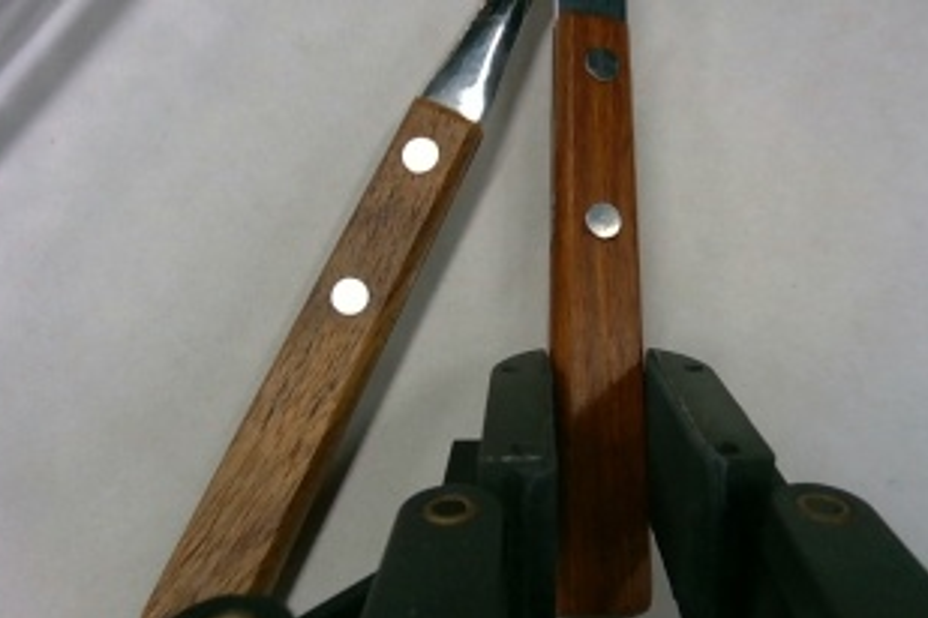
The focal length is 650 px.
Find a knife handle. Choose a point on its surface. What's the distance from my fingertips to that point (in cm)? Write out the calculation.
Where the fingertips would meet: pixel (598, 403), depth ≈ 11.4 cm
Knife handle: pixel (232, 550), depth ≈ 10.1 cm
Ahead = object depth - fingertip depth = 10.1 - 11.4 = -1.3 cm
Right of the fingertips ≈ -5.8 cm
Down from the fingertips ≈ 2.2 cm
Total distance = sqrt(ahead^2 + right^2 + down^2) = sqrt((-1.3)^2 + (-5.8)^2 + 2.2^2) = 6.3 cm
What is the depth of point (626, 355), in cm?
8.9
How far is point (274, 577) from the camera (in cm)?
10.5
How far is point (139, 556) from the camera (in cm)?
11.0
